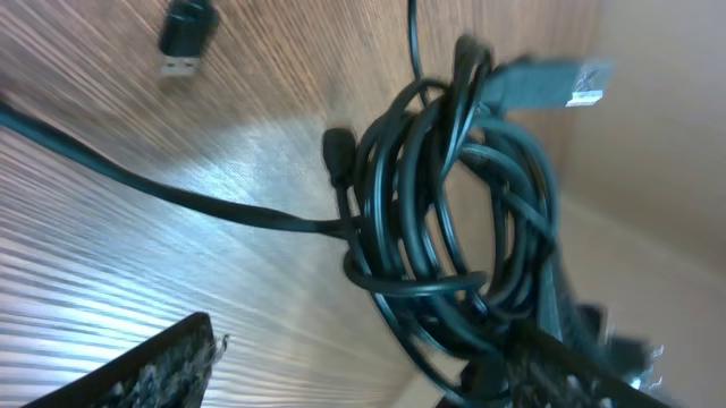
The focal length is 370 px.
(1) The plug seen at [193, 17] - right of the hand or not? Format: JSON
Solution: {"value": false}
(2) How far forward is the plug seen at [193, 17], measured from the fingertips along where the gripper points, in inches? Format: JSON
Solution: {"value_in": 3.6}
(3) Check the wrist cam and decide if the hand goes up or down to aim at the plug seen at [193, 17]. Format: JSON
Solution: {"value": "up"}
